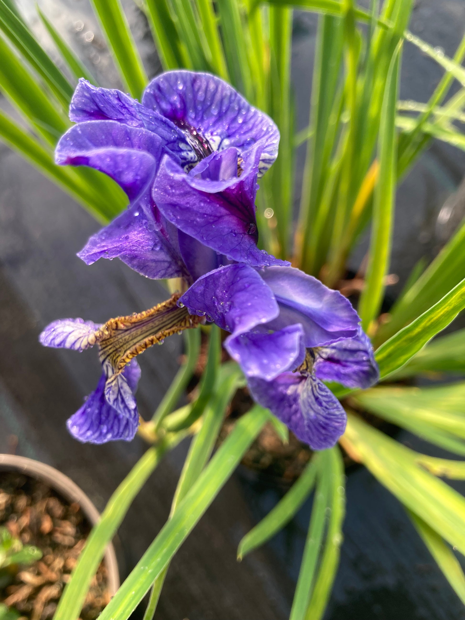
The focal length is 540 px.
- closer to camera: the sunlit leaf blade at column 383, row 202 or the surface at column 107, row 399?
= surface at column 107, row 399
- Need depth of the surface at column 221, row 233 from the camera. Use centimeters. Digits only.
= 20.6
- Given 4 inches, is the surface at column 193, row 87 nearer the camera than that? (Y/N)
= N
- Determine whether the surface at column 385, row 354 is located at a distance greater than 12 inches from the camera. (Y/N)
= N
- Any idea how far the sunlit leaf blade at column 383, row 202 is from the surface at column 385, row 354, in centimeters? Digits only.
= 10.0
